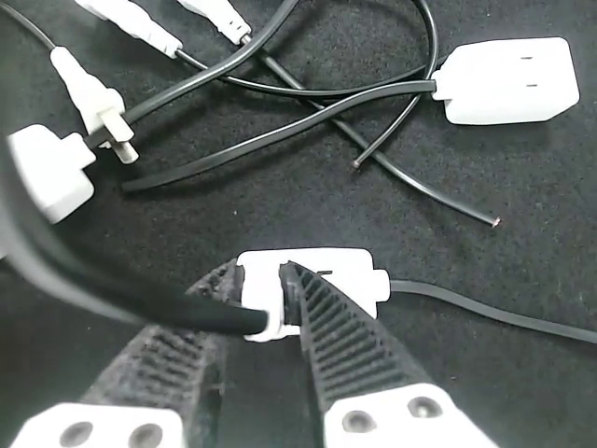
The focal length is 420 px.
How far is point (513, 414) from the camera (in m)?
0.167
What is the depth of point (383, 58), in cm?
18.6
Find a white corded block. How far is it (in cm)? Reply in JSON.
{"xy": [517, 79], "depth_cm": 16.8}
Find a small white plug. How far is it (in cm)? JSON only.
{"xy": [100, 105], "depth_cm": 15.0}
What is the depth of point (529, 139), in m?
0.187
